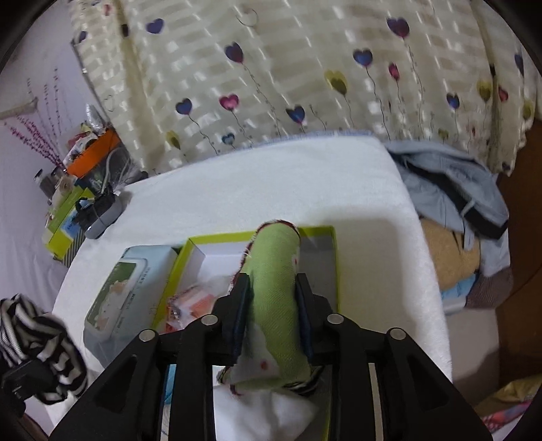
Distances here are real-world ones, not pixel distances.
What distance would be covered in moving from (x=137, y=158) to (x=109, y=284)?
50.8 cm

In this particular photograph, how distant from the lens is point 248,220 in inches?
10.01

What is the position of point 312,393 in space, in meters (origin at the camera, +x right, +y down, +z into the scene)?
(0.030, 0.117, 0.111)

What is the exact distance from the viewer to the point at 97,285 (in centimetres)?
28.1

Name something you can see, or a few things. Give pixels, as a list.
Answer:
- box (333, 257)

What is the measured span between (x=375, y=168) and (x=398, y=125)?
36.2 cm

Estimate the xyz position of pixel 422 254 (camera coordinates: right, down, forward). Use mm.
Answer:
(141, 25, 153)

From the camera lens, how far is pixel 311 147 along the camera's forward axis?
0.316m

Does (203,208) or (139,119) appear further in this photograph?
(139,119)

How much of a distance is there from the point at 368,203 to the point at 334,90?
384 millimetres

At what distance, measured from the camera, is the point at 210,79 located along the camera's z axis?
0.427 metres

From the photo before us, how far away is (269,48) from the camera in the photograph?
331 millimetres

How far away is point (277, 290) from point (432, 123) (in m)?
0.666

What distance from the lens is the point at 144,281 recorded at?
6.36 inches

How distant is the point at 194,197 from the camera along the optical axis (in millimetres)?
333

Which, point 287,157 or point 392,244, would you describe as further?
point 287,157

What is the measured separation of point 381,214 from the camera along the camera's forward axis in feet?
0.640
